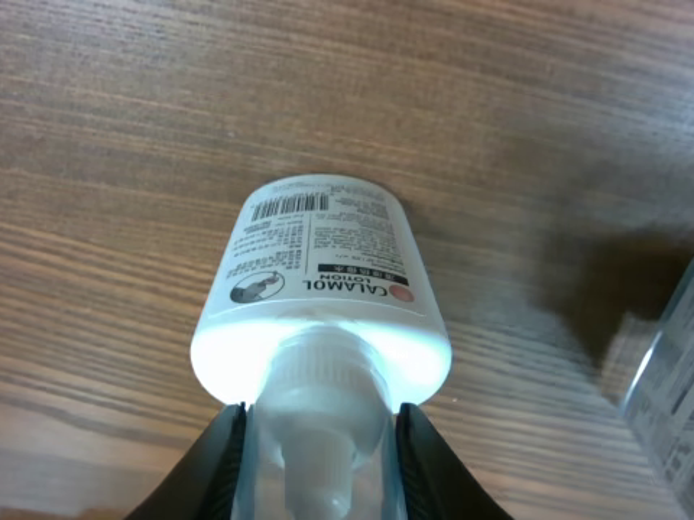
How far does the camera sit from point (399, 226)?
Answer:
0.160 meters
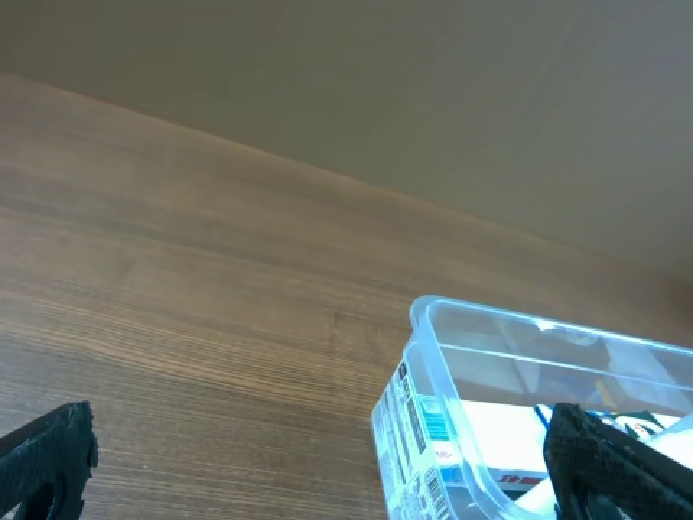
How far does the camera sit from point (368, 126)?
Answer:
0.596 meters
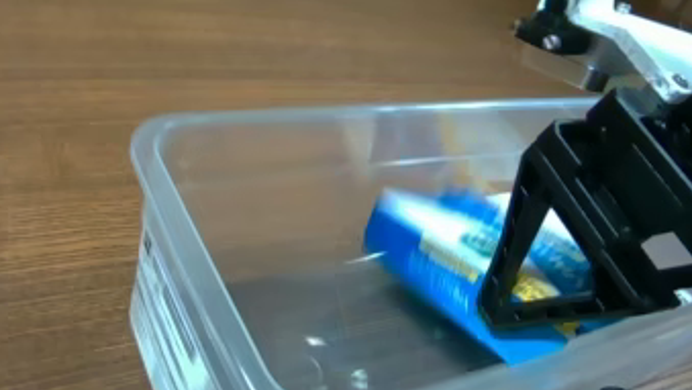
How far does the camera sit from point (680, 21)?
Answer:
1.006 meters
